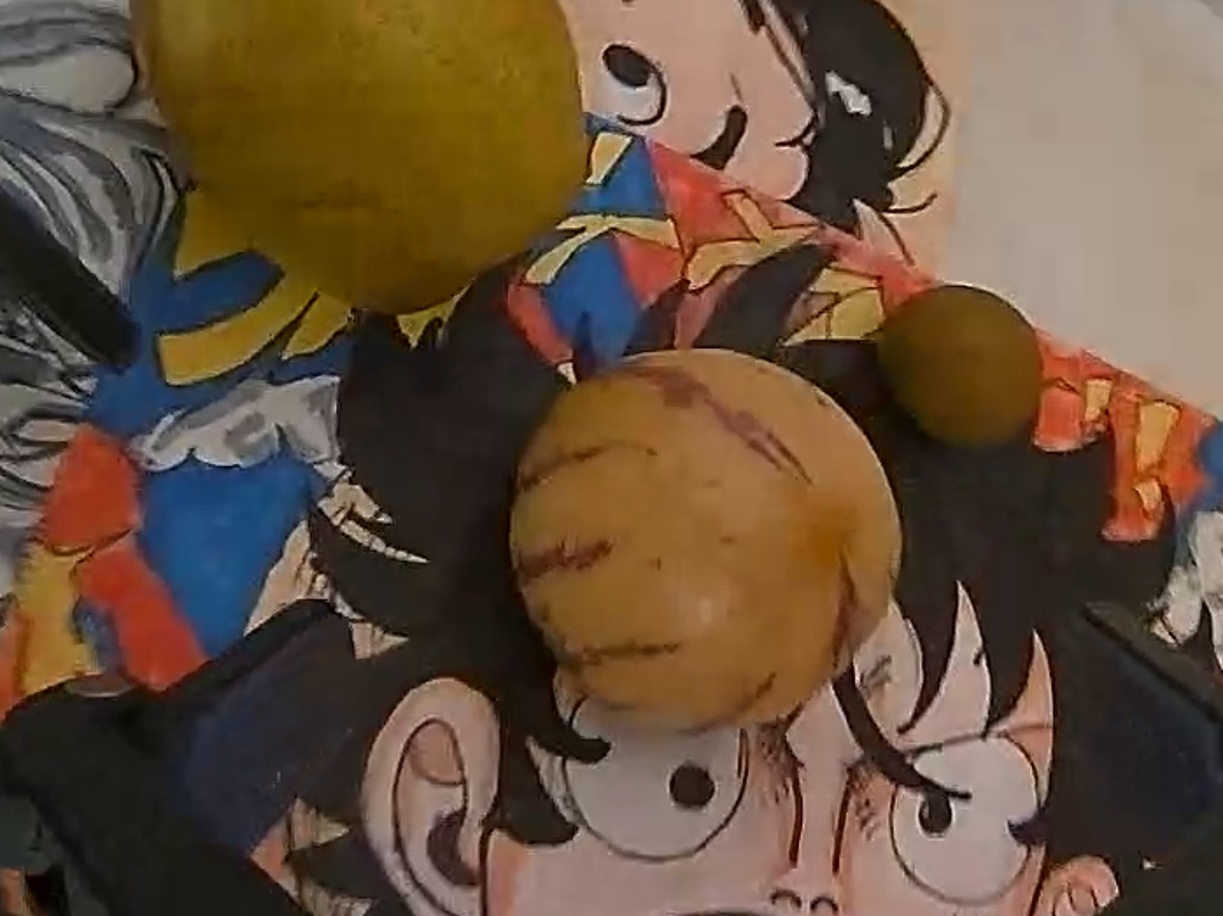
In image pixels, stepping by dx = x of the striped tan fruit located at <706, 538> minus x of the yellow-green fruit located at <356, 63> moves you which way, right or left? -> Right.
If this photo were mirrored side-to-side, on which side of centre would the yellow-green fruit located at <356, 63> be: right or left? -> Right.
